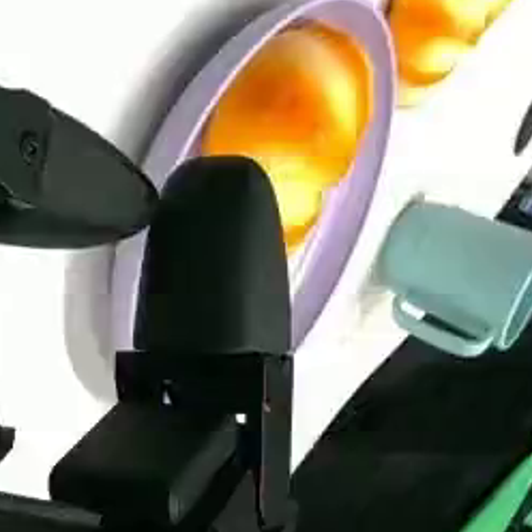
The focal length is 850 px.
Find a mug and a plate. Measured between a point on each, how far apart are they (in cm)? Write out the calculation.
Mug: at (466, 273), depth: about 53.1 cm
Plate: at (318, 9), depth: about 31.7 cm
Difference in the image plane: about 15.2 cm
Depth difference = 53.1 - 31.7 = 21.4 cm
Distance = sqrt(difference in the image plane^2 + depth difference^2) = sqrt(15.2^2 + 21.4^2) = 26.2 cm
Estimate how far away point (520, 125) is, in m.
0.699
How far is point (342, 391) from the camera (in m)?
0.628
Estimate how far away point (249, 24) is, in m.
0.297
